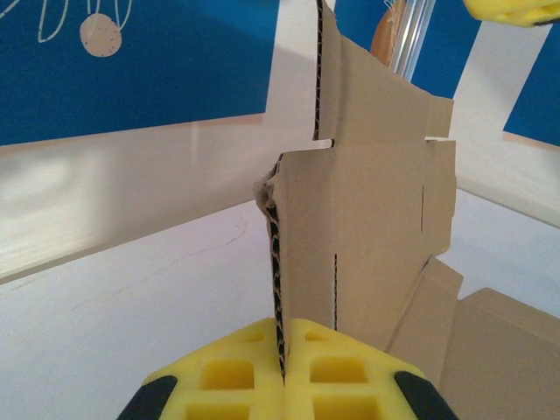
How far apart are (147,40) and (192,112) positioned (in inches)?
3.65

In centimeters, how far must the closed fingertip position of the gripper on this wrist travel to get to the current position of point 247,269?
30.0

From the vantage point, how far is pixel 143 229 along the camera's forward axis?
16.79 inches

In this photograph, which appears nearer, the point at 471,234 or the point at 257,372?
the point at 257,372

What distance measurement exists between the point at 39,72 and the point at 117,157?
0.103 m

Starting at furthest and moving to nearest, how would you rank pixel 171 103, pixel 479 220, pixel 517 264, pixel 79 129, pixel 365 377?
pixel 479 220
pixel 517 264
pixel 171 103
pixel 79 129
pixel 365 377

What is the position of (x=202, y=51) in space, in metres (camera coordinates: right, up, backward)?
(-0.088, 0.178, -0.385)

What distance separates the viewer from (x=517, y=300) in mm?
406

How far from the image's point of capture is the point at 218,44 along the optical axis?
0.396 meters

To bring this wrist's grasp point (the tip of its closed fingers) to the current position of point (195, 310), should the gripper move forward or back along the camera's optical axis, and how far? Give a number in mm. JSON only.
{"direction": "forward", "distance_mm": 233}

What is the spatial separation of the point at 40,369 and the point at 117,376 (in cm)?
5.6

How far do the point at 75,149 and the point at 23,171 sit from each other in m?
0.047

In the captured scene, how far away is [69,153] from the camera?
324mm

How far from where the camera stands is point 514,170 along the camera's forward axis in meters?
0.668

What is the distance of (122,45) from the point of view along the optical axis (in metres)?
0.320

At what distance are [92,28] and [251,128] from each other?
0.779 ft

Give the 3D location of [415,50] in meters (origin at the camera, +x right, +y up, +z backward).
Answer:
(0.285, 0.337, -0.722)

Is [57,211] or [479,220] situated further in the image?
[479,220]

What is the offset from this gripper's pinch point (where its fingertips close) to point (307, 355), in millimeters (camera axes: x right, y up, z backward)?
(4, 5, 23)

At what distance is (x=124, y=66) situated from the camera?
32.9 cm

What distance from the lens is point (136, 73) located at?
13.39 inches

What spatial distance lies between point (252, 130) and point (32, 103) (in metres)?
0.272

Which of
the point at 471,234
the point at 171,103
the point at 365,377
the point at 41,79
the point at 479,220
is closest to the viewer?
the point at 365,377

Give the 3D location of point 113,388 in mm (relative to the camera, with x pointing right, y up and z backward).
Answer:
(-122, -131, -249)

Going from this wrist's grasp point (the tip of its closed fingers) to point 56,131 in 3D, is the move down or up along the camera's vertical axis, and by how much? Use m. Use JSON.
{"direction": "up", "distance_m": 0.105}

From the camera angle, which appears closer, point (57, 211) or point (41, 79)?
point (41, 79)

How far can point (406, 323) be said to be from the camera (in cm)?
34.3
